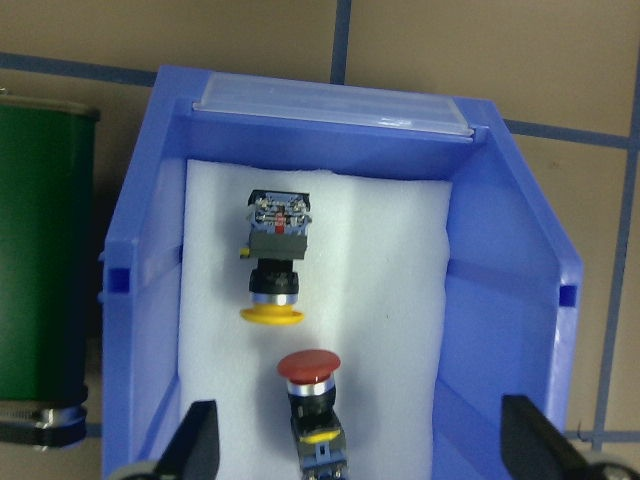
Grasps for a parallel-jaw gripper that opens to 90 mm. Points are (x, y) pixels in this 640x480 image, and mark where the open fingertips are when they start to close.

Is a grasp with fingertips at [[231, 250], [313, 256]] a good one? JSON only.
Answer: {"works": true}

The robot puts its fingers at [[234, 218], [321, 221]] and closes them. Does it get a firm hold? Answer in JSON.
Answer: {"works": true}

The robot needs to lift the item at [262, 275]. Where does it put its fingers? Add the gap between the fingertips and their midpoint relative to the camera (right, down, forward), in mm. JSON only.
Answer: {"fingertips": [[225, 250], [319, 257]], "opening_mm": 58, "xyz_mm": [-30, 8, 288]}

